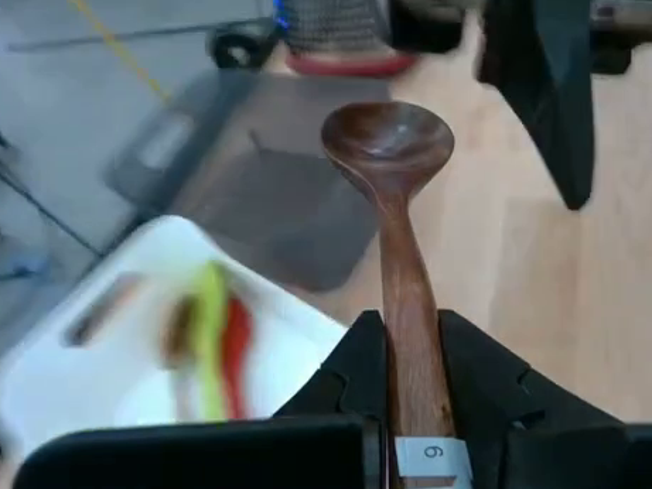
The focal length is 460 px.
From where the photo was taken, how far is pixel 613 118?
0.334 meters

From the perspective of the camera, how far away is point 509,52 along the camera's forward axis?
0.526ft

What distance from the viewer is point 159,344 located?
12.57 inches

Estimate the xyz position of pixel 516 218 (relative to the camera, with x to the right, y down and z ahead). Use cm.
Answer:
(13.4, -1.8, 30.9)

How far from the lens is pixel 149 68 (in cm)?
285.9

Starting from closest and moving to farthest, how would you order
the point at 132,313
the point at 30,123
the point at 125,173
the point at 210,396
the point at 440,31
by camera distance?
the point at 440,31 < the point at 210,396 < the point at 132,313 < the point at 125,173 < the point at 30,123

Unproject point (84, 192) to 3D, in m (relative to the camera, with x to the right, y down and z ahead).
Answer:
(-1.111, -0.238, 2.219)

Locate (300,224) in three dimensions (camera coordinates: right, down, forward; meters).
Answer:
(-0.019, -0.016, 0.370)

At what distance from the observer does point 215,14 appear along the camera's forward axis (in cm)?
308.0

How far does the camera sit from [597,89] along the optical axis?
357mm

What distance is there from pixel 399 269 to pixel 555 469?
6.7cm

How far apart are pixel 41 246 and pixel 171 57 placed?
1.427m

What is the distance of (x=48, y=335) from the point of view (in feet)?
0.897

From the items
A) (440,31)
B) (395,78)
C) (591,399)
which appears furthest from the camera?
(395,78)

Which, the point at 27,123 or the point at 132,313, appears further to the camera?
the point at 27,123

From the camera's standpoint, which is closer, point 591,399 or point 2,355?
point 591,399

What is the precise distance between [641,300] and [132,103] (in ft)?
9.247

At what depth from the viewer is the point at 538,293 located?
270mm

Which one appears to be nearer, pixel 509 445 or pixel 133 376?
pixel 509 445

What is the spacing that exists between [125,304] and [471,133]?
0.290 meters

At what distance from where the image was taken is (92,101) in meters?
2.823

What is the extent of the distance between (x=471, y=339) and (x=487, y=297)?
209 mm

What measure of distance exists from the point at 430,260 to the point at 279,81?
0.184m
